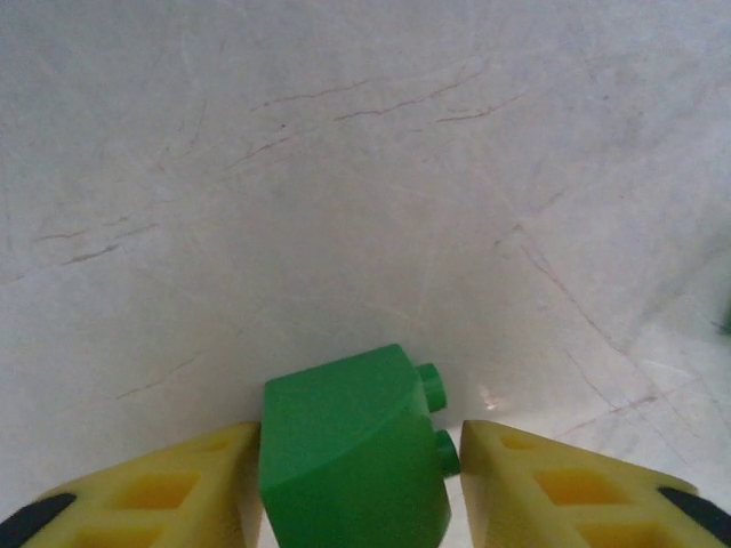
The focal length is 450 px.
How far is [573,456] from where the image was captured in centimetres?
7.2

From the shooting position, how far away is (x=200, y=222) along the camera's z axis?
0.080 metres

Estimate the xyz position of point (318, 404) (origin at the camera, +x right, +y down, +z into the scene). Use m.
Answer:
(-0.007, 0.023, 0.078)

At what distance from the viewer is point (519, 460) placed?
2.80 inches

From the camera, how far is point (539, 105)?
0.281 feet

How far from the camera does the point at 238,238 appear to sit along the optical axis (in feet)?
0.270

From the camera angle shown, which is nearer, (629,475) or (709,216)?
(629,475)

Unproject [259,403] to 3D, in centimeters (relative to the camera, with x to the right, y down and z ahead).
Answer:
(-2.0, 2.6, 9.1)

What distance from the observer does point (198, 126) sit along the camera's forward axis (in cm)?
7.7

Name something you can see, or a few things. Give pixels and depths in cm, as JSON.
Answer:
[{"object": "counter", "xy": [344, 171], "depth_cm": 8.3}]

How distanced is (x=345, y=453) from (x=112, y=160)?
0.062 m

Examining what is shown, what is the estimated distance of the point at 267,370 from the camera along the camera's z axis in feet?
0.293

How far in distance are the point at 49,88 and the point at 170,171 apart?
22 mm

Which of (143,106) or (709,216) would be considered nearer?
(143,106)

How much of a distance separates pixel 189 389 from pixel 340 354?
0.031 meters

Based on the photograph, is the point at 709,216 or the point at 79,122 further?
the point at 709,216

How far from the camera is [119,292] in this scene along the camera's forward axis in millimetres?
81

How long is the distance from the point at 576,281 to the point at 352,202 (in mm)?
52
